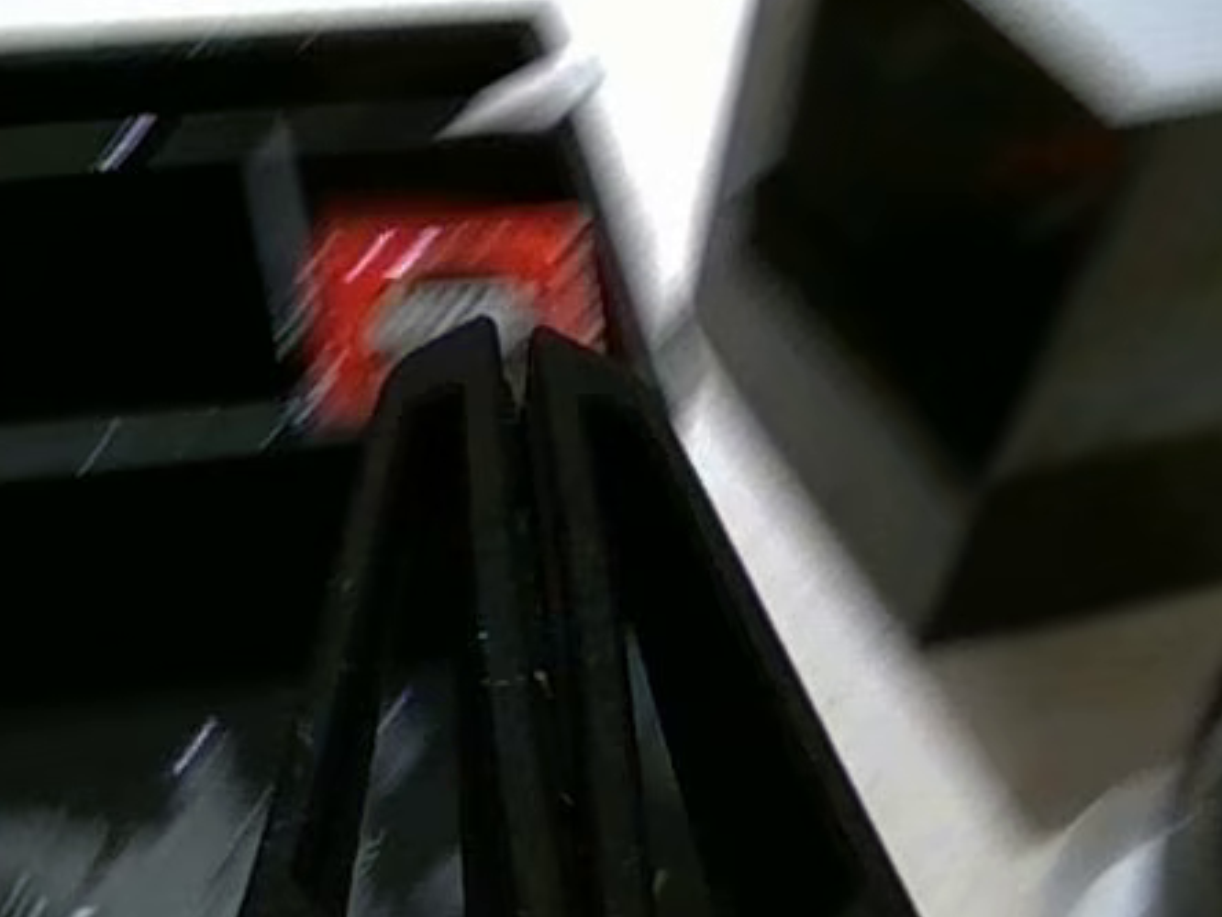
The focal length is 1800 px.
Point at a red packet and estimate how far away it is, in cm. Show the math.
Location: (425, 271)
Opposite edges: (310, 316), (602, 309)
Size in the image = sqrt((602 - 310)^2 + (316 - 309)^2) = 292 px
Physical size ≈ 7.0 cm
Distance from the camera = focal length * physical size / size in the image = 1800 * 7.0 / 292 = 43.2 cm
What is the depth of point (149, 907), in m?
0.359
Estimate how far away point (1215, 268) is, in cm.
35.5
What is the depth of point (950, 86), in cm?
37.4
